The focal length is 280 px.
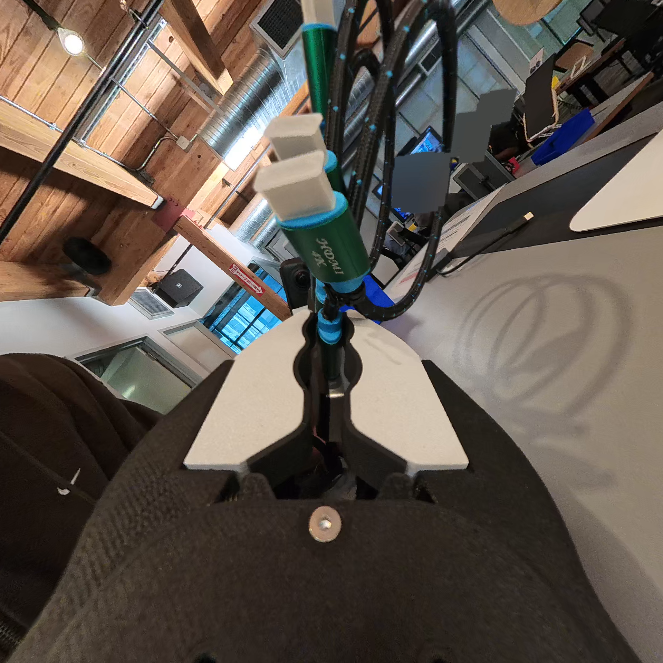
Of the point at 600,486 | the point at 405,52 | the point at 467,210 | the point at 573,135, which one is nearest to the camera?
the point at 405,52

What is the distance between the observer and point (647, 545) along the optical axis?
0.088m

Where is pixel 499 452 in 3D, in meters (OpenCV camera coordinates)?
(0.040, 0.029, 0.066)

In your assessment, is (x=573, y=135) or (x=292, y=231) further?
(x=573, y=135)

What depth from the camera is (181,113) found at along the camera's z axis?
2743 mm

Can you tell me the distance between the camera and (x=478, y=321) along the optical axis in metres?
0.264

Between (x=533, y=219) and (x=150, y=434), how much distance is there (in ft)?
1.361

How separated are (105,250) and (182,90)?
5.868 feet

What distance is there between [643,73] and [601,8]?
2.969 feet

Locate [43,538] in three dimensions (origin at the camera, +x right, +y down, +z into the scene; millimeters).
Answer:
(-218, 156, 210)

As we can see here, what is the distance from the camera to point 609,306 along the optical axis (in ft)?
0.528

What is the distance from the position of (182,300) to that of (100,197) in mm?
1715

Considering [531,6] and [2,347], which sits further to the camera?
[2,347]

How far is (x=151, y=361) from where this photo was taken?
318.1 cm

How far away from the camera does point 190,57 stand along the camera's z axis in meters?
2.347

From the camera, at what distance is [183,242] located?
4.249 meters

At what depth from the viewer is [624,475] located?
0.342ft
